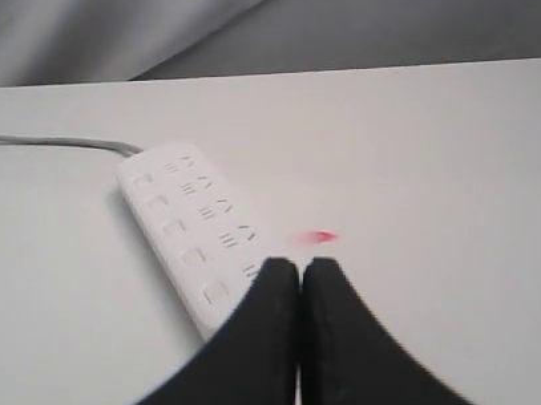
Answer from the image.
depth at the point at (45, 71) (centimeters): 103.1
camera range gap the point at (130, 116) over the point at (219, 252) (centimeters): 26.9
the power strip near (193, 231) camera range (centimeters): 45.7
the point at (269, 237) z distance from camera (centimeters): 44.1
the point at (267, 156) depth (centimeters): 57.3
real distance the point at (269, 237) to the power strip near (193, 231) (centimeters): 5.5
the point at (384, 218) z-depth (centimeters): 46.5
